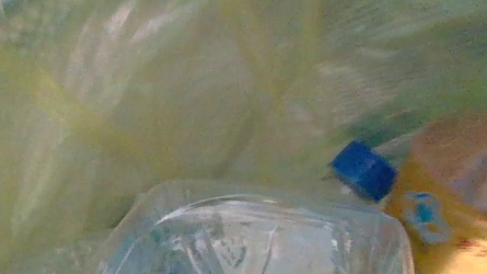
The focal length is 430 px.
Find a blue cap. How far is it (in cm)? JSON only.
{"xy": [360, 168], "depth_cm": 20.3}
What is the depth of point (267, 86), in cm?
17.3
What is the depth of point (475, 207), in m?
0.117
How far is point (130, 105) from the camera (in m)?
0.149
